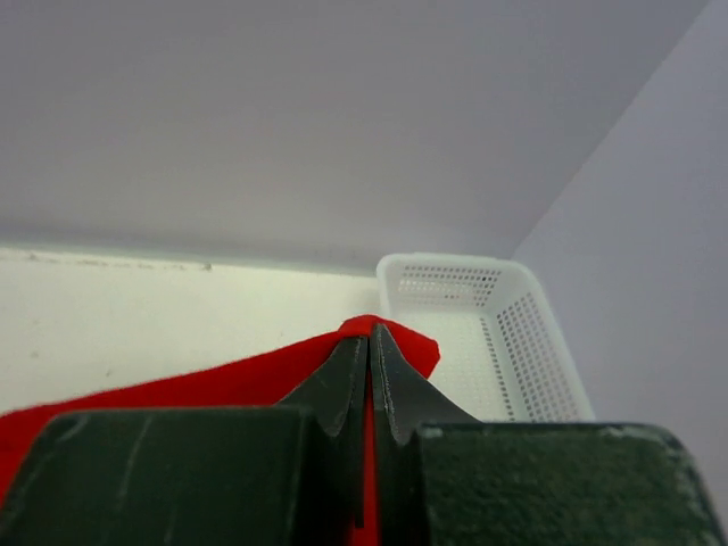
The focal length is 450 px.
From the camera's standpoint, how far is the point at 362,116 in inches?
20.92

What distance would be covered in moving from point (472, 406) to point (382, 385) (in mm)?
603

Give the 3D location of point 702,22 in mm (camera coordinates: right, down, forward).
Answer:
(351, -275, 472)

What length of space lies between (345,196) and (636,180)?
0.373 meters

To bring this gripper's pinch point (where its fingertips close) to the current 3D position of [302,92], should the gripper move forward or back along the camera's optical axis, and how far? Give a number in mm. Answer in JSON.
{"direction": "forward", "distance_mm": 349}

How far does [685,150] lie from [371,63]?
35.6 cm

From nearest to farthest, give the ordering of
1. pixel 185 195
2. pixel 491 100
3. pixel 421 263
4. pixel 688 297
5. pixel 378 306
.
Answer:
pixel 688 297
pixel 491 100
pixel 185 195
pixel 421 263
pixel 378 306

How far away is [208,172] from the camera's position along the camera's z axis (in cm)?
57.4

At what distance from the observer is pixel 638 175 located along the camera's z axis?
21.35 inches

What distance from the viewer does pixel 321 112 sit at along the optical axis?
52.2 centimetres

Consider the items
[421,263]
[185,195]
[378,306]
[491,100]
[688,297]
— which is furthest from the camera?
[378,306]

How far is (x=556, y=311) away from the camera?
67.3 centimetres

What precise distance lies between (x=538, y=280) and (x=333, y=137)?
15.70 inches

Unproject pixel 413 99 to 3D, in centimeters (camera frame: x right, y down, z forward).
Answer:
(4.7, -21.0, 51.9)

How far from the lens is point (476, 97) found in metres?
0.525

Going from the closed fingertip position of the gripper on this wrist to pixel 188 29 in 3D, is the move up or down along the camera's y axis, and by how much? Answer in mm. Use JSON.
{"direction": "up", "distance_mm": 263}

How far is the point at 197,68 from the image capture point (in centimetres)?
46.4

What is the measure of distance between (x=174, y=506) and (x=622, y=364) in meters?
0.617

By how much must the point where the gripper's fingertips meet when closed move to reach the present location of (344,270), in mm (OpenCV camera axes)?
(-47, -35, 603)

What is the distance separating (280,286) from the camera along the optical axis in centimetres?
69.5

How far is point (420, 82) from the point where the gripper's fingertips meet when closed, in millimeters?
431

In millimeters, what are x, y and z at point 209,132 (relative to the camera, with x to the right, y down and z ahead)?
(-193, -175, 527)

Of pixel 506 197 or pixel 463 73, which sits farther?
pixel 506 197

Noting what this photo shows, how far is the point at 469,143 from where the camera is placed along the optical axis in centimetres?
58.0

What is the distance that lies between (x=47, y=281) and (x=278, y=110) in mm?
397

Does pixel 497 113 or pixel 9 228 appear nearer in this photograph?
pixel 497 113

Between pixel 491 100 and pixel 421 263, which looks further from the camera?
pixel 421 263
